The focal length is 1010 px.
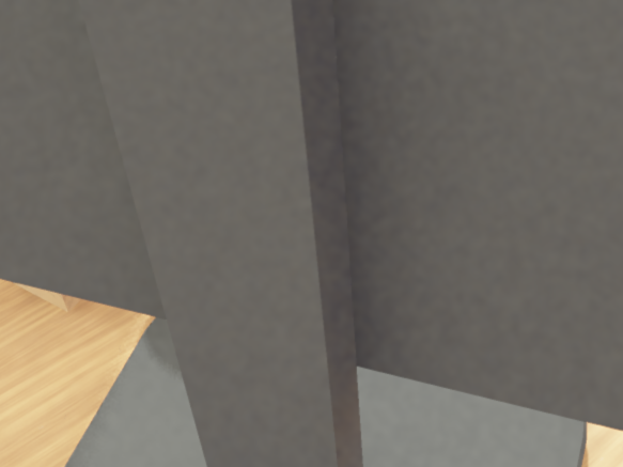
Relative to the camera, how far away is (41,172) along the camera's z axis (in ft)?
1.119

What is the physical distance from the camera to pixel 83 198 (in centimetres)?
34.3

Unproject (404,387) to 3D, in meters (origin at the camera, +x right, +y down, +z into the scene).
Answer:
(0.043, 0.072, 0.473)

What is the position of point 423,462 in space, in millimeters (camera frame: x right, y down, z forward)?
(49, 101, 445)

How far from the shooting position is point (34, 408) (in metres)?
0.492

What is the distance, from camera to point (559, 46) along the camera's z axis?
23.6 centimetres

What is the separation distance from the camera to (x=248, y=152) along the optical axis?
0.259 metres

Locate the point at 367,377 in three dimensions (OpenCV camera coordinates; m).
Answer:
(0.026, 0.068, 0.478)

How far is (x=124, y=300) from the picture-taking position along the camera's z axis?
37.9 cm

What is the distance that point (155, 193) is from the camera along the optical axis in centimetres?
28.5

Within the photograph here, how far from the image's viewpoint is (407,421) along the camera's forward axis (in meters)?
0.460

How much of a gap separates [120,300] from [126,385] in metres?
0.117

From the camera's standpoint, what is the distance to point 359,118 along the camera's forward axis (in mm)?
274

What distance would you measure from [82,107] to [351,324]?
110 mm

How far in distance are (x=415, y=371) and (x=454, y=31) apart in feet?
0.464
